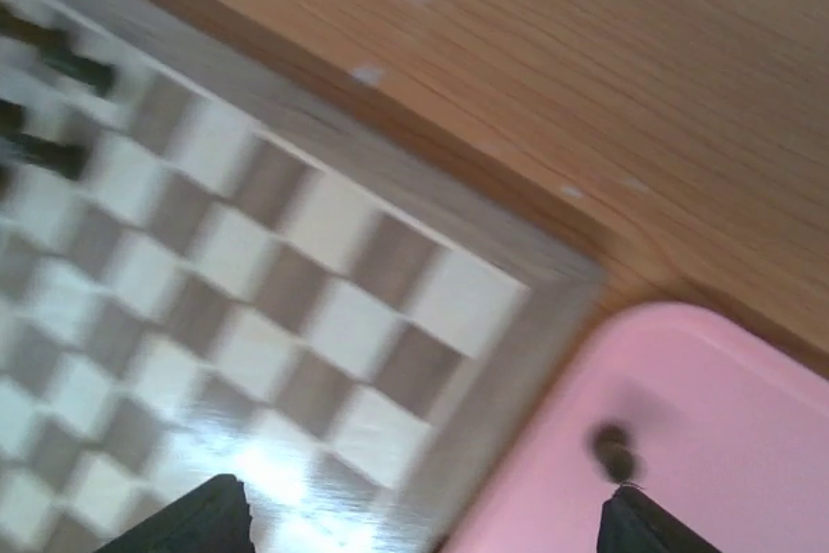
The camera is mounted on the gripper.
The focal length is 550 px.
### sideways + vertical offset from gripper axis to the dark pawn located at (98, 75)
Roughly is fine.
The gripper should go 14 cm to the left and 7 cm up.

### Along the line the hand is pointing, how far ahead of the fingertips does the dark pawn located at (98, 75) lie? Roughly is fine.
Approx. 17 cm.

